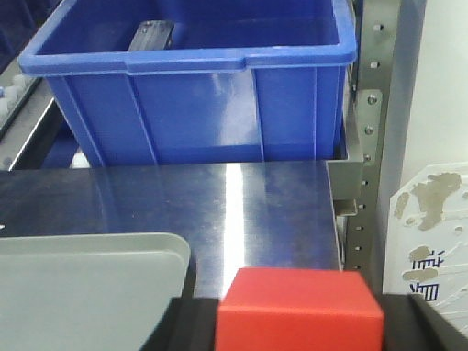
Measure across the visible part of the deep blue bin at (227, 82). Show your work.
Actual span ~ 31.4 cm
Endpoints: (49, 82), (343, 82)
Apparent span = 343 - 49 = 294 px
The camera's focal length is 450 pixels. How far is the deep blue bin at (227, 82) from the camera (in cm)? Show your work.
Distance = focal length * actual span / apparent span = 450 * 31.4 / 294 = 48.1 cm
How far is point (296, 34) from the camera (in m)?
0.775
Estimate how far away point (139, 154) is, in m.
0.561
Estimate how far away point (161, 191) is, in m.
0.521
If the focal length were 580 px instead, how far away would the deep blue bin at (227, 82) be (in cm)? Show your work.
Distance = focal length * actual span / apparent span = 580 * 31.4 / 294 = 61.9 cm
